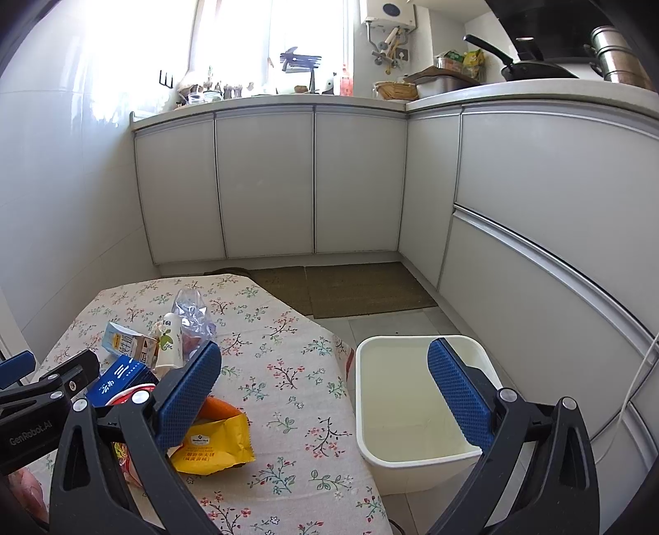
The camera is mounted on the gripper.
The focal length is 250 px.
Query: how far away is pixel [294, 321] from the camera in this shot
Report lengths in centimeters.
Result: 44.7
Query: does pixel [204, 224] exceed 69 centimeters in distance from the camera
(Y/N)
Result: Y
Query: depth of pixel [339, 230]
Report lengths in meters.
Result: 1.118
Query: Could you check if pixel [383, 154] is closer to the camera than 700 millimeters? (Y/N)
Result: N
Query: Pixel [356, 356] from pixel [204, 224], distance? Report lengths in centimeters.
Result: 92.9
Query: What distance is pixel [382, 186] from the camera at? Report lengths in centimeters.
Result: 104.6
